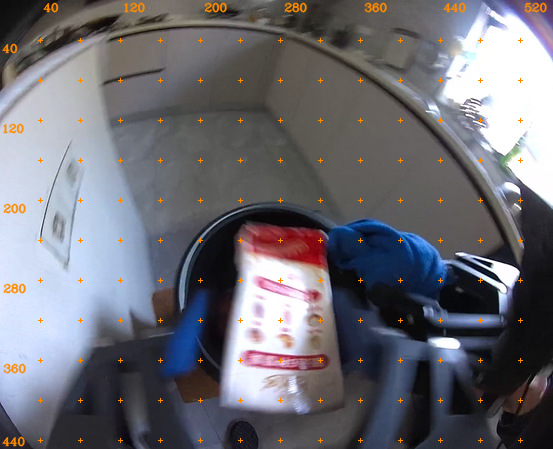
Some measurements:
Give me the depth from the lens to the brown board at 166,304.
approx. 15.6 inches
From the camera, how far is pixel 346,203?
approx. 42.3 inches
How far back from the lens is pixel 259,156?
approx. 51.8 inches
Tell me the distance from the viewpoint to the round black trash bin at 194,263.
approx. 8.7 inches
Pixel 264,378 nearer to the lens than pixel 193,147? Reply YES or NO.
YES
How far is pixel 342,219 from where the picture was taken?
approx. 44.6 inches
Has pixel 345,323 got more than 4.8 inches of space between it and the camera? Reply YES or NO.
NO
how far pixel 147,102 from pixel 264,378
approx. 69.6 inches
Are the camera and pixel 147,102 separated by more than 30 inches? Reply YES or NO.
YES
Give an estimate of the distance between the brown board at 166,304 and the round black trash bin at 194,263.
approx. 9.9 inches
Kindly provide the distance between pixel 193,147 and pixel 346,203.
approx. 39.2 inches
